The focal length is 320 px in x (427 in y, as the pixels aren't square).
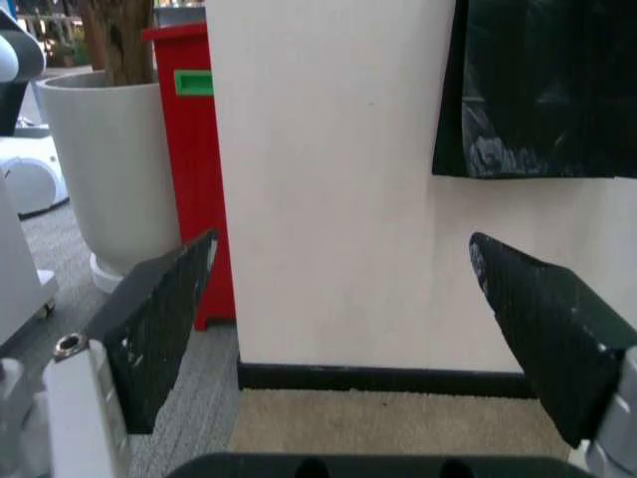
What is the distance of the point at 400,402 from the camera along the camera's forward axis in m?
0.742

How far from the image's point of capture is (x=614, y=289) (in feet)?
2.108

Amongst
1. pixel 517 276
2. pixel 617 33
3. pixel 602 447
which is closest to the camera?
pixel 602 447

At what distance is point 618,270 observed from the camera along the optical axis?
2.062ft

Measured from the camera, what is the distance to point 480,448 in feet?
2.161

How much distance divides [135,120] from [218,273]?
13.50 inches

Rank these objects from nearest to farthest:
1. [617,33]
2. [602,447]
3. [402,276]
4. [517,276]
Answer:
1. [602,447]
2. [517,276]
3. [617,33]
4. [402,276]

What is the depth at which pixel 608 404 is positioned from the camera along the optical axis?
7.7cm

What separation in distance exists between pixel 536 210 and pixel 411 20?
13.97 inches

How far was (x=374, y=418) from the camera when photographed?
0.714 meters

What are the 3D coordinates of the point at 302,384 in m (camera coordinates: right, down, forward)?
(-0.034, 0.253, 0.764)

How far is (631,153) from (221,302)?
0.888 meters

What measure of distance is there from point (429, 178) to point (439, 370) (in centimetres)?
35.3

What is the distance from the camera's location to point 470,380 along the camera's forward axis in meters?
0.742

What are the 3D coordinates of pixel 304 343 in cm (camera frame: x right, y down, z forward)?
(-2.8, 17.1, 73.2)

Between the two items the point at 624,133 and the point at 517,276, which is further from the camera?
the point at 624,133

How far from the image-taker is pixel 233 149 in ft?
1.950

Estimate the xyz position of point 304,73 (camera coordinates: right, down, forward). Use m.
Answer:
(-0.021, -0.215, 0.542)

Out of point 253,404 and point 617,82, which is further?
point 253,404

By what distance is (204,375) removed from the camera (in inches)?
31.77

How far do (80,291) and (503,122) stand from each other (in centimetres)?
124.6

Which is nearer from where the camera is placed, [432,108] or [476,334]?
[432,108]

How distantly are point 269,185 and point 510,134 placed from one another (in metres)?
0.414
